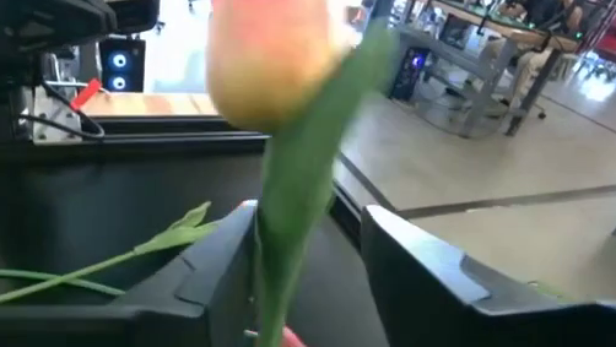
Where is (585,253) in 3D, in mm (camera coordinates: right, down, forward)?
(1436, 412, 2170)

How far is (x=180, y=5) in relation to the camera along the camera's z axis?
3.760 m

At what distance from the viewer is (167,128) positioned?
0.537 meters

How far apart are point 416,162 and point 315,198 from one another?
8.392 feet

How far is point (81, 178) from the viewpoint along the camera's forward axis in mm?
427

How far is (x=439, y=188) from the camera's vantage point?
93.21 inches

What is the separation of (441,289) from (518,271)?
6.887 feet

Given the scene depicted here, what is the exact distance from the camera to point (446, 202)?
2.236 metres

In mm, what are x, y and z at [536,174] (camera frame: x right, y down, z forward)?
(1569, 5, 2843)

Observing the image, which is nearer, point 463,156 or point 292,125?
point 292,125

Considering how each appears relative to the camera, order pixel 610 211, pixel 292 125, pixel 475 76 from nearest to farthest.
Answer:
pixel 292 125
pixel 610 211
pixel 475 76

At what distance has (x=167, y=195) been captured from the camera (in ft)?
1.451

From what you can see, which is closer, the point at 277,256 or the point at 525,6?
the point at 277,256

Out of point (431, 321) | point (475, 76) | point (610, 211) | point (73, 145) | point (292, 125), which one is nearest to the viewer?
point (431, 321)

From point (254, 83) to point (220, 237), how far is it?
0.036 metres

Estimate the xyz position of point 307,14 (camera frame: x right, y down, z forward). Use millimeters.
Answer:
(0, -37, 92)

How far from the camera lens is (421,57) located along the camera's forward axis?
3.290 meters

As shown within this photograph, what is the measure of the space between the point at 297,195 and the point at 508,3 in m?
3.494

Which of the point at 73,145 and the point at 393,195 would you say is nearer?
the point at 73,145

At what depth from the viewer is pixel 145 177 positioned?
0.459 metres

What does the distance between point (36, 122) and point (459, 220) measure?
6.722 feet

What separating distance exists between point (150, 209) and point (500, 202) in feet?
7.738

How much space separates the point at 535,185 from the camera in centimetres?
269.0
